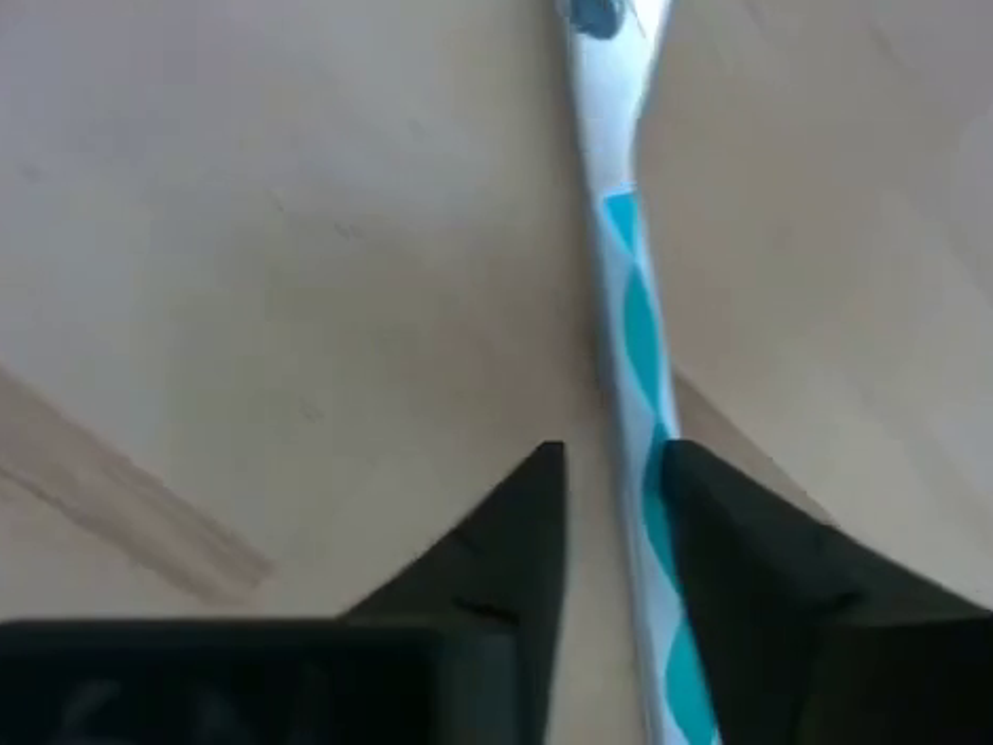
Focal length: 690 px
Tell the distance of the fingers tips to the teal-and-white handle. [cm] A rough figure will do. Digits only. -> 4
